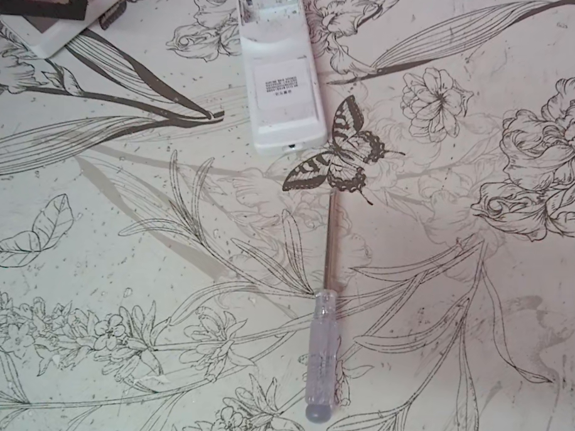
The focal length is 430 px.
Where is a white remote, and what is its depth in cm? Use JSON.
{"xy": [275, 41], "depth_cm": 33.4}
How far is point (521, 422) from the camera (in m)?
0.254
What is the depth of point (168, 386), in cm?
26.9
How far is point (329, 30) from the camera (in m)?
0.359
